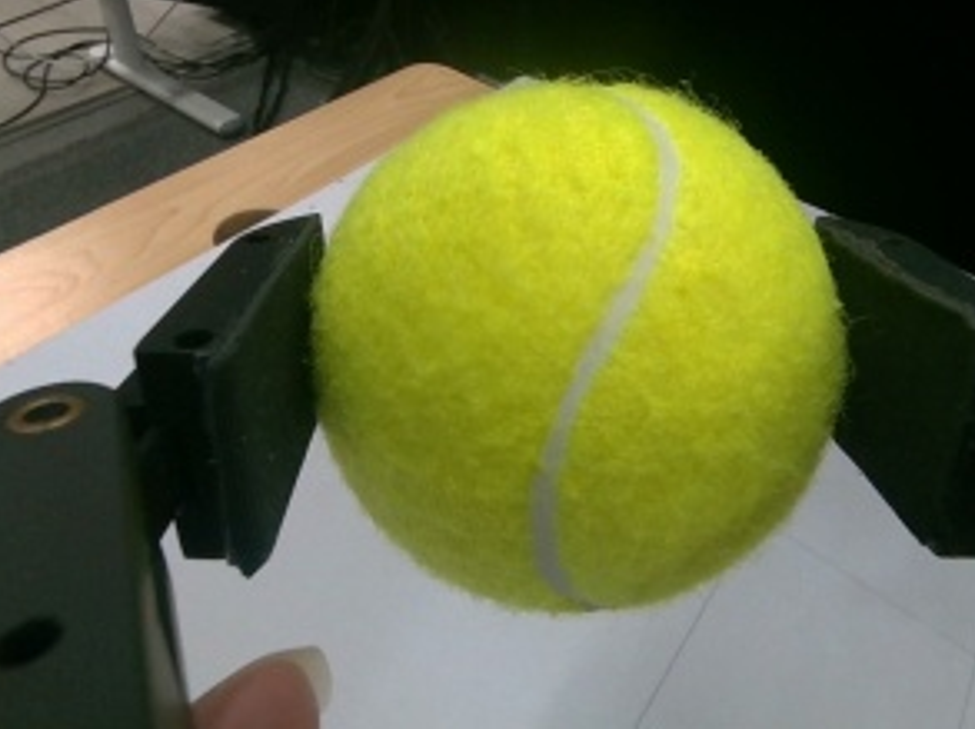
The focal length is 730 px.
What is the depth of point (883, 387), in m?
0.093
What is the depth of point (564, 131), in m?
0.085
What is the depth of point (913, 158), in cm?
94.3
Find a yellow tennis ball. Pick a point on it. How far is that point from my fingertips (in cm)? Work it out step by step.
Where the fingertips would meet: pixel (551, 298), depth ≈ 10.8 cm
Yellow tennis ball: pixel (580, 354), depth ≈ 7.8 cm
Ahead = object depth - fingertip depth = 7.8 - 10.8 = -3.0 cm
Right of the fingertips ≈ 0.2 cm
Down from the fingertips ≈ 0.7 cm
Distance = √(ahead² + right² + down²) = √((-3.0)² + 0.2² + 0.7²) = 3.1 cm
